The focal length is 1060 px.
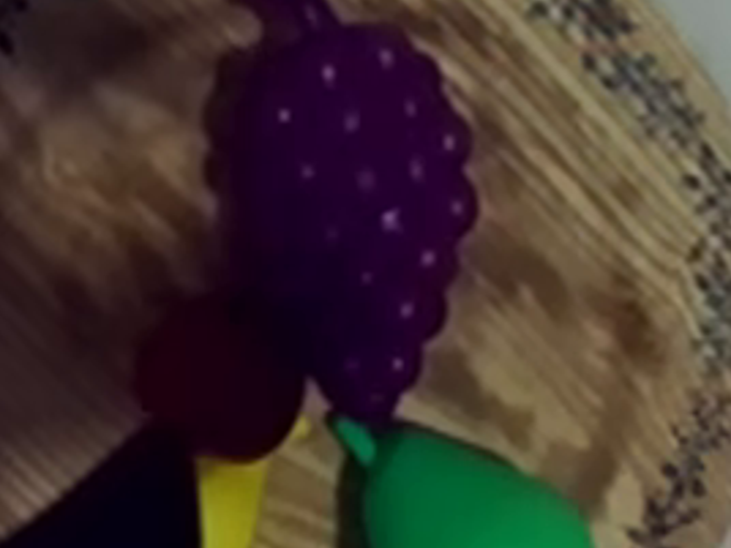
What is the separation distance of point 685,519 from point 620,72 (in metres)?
0.158

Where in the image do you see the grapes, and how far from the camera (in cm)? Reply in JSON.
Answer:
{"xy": [347, 205], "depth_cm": 28.6}

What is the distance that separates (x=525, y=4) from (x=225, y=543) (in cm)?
19.4

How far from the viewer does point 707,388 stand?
13.92 inches

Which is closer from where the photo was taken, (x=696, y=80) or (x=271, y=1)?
(x=271, y=1)

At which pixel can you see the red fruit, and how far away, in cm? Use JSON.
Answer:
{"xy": [219, 383], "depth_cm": 29.2}

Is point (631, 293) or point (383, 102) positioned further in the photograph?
point (631, 293)

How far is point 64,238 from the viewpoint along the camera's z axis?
32.1cm

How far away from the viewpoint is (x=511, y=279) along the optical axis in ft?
1.142

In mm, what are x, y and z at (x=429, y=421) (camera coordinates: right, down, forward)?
(21, 49, 347)

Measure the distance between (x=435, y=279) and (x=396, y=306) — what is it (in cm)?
1.3

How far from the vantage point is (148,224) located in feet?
1.071

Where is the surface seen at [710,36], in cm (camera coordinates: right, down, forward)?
(12.2, -8.4, 35.4)

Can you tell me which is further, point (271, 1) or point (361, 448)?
point (361, 448)

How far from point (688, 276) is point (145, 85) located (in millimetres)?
191

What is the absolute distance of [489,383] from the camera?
0.350 meters

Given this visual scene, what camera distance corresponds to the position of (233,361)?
0.292 meters

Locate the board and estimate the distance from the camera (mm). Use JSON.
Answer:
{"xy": [23, 178], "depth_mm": 316}

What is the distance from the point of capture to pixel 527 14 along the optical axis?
33.4 cm

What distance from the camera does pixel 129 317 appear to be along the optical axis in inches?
12.92
